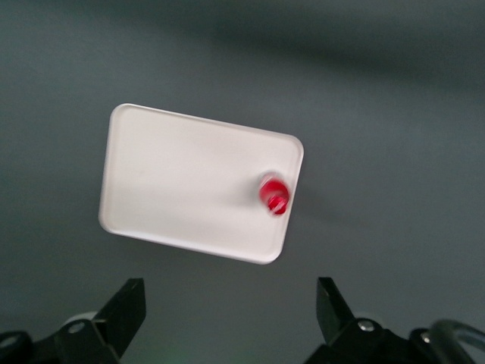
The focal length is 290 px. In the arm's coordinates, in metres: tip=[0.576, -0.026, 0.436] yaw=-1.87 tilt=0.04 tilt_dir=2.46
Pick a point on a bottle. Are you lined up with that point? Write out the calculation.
Bottle: pixel (273, 189)
Spot straight below the gripper: (245, 172)
Gap right in the image ≈ 0.047 m
Gap up in the image ≈ -0.011 m
Image right, in the arm's axes = (cos(yaw), sin(yaw)) = (cos(-1.87), sin(-1.87)) = (-0.295, -0.956)
Image up, in the arm's axes = (-sin(yaw), cos(yaw)) = (0.956, -0.295)
Move = gap right × image right + gap up × image up = 0.047 × (-0.295, -0.956) + (-0.011) × (0.956, -0.295) = (-0.024, -0.042) m
Goal = tip + move = (0.576, -0.026) + (-0.024, -0.042) = (0.552, -0.068) m
Length of the move = √((-0.024)² + (-0.042)²) = 0.048 m
Lined up (within 0.02 m)? 0.048 ≥ 0.02, so no
